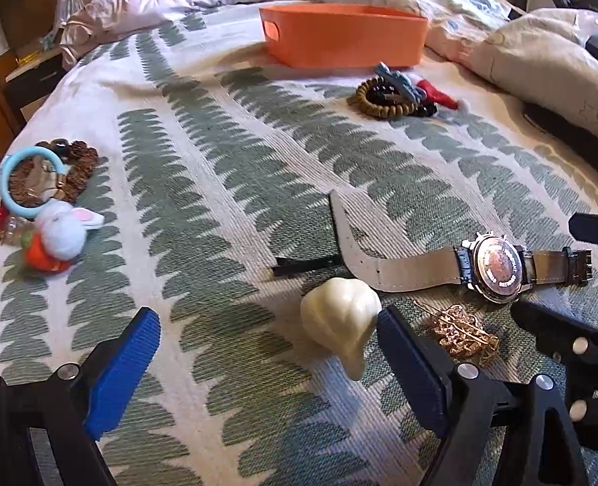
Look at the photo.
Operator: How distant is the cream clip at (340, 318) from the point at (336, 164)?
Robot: 0.115 metres.
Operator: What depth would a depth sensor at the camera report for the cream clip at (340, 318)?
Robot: 0.112 metres.
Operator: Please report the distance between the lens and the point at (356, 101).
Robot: 0.234 metres.
